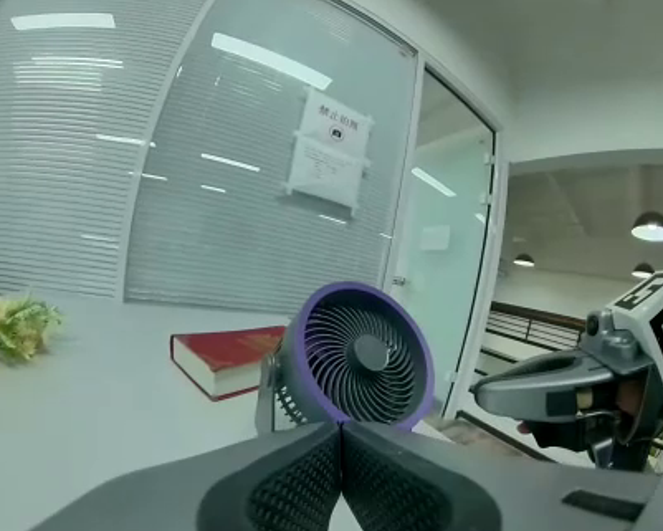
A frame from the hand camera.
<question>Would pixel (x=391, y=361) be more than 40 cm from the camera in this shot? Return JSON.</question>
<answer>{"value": false}</answer>
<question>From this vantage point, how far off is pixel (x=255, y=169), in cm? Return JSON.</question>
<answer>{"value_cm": 92.4}</answer>
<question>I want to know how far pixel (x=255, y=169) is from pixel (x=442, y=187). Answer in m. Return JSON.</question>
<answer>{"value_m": 1.756}</answer>
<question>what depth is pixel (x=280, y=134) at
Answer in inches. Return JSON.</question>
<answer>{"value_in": 37.8}</answer>
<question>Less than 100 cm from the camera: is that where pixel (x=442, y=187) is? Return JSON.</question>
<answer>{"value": false}</answer>
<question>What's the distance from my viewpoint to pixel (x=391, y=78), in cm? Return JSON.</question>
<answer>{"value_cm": 120.9}</answer>
